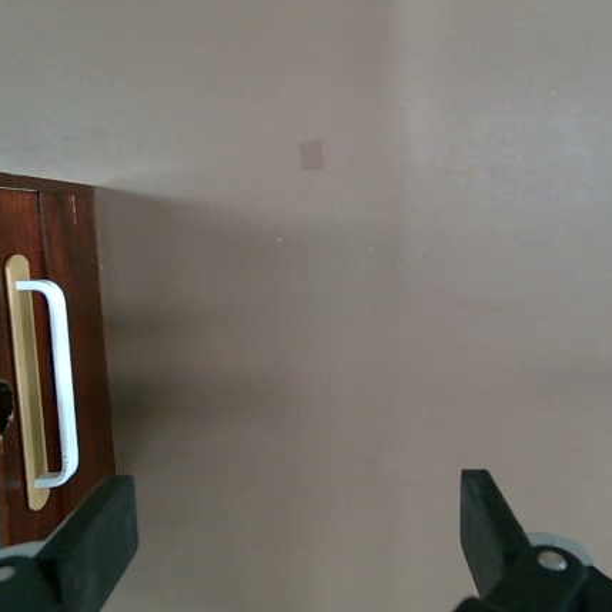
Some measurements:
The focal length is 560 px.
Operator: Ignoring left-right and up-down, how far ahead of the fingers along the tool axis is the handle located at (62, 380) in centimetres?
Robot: 26.8 cm
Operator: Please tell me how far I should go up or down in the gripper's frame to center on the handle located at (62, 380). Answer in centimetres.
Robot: Down 7.4 cm
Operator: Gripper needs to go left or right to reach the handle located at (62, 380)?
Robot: Left
